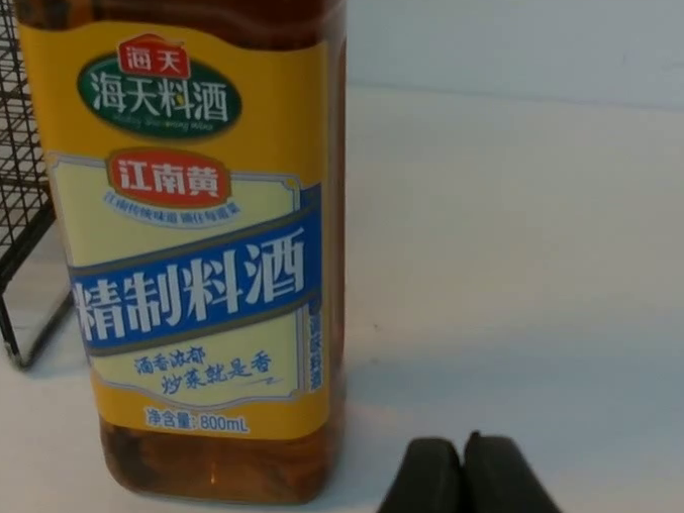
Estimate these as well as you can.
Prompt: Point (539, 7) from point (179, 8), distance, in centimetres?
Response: approximately 38.4cm

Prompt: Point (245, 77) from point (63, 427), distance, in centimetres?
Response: approximately 18.6cm

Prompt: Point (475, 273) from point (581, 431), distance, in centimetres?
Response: approximately 10.7cm

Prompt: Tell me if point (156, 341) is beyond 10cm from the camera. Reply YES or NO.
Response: YES

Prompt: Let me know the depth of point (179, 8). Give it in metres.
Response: approximately 0.205m

